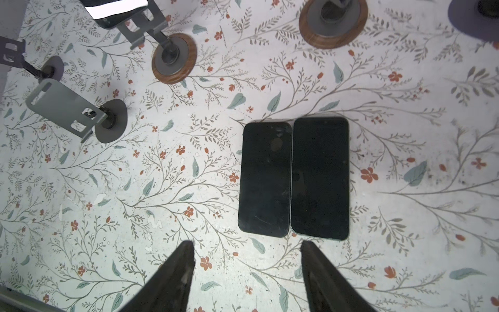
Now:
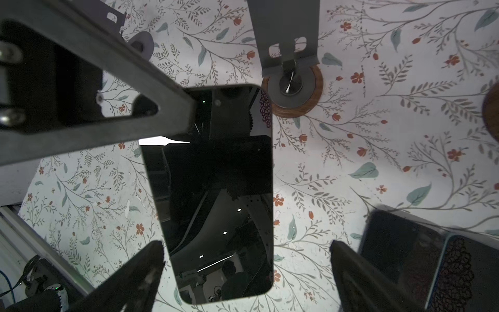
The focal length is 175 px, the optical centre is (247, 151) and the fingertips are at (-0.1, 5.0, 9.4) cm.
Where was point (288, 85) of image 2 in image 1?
[168, 55]
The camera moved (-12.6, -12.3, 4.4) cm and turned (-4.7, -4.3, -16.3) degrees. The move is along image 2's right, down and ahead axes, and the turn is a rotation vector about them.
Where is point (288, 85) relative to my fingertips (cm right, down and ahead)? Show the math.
Match in image 1: (168, 55)
Lens distortion: small
Without the rotation = (168, 55) rotated by (4.7, 4.3, 16.3) degrees = (212, 21)
Parallax in x = 212 - 288 = -76 px
Pixels from centre = 212 - 247 = -35 px
Depth = (focal length * move right - pixels from centre * move ahead) / parallax = (175 * (-12.6) - (-35) * 4.4) / (-76) = (-2205 - (-154)) / (-76) = -2051 / (-76) = 27.0 cm
Right of the camera ~ 6.3 cm
Down from the camera ~ -9.6 cm
From the fingertips = (right, down, depth) - fingertips = (6.3, -9.6, 27.0) - (-0.1, 5.0, 9.4) = (6.4, -14.6, 17.6) cm
Between the fingers? no
